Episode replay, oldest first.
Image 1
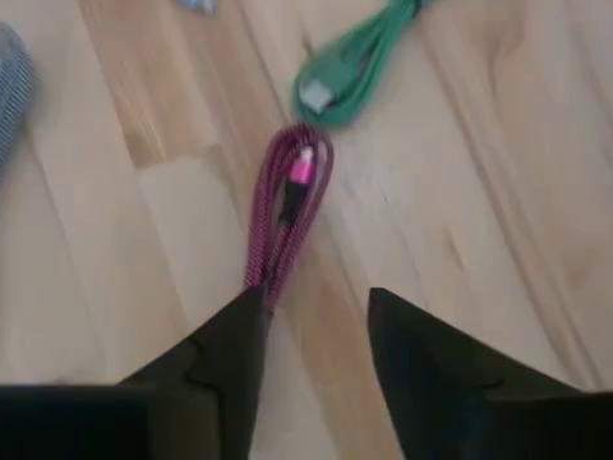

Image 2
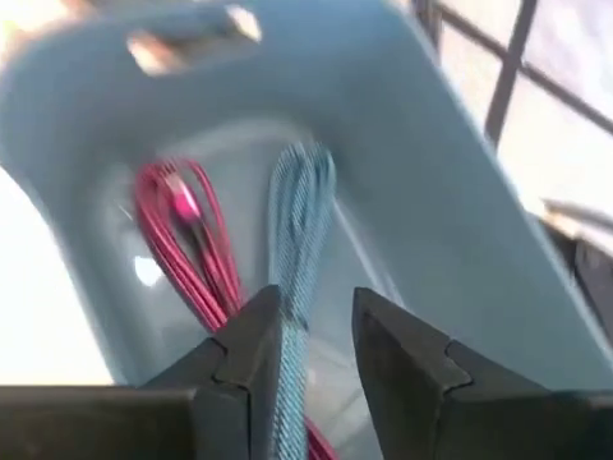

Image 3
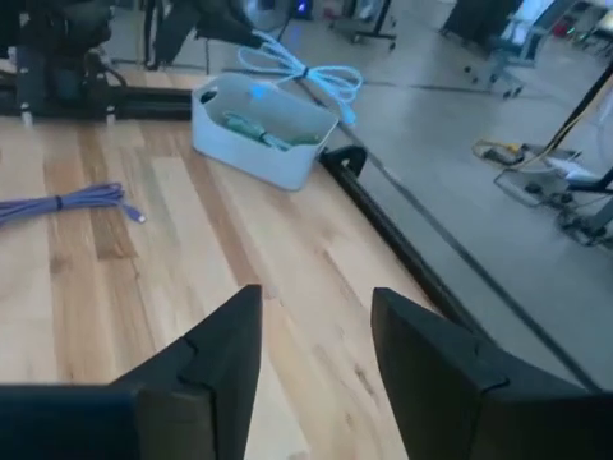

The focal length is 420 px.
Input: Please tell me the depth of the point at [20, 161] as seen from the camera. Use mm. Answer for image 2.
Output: 111
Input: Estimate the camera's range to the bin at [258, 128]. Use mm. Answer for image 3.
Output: 656
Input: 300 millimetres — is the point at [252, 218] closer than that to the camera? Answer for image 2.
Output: yes
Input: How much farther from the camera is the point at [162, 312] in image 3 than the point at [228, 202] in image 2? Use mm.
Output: 196
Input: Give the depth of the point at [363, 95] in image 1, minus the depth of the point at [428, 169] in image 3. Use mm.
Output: -2734
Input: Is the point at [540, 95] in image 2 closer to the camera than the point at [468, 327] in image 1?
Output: no
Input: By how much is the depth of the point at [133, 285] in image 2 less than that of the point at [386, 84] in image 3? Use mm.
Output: 3924
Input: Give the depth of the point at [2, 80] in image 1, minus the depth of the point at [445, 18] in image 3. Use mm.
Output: -5910
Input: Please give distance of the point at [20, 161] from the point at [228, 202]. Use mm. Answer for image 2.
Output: 92
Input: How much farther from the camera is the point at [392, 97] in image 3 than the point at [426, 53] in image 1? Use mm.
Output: 3630
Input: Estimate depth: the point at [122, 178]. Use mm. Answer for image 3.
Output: 515
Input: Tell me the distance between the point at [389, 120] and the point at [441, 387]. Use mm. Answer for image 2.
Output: 138
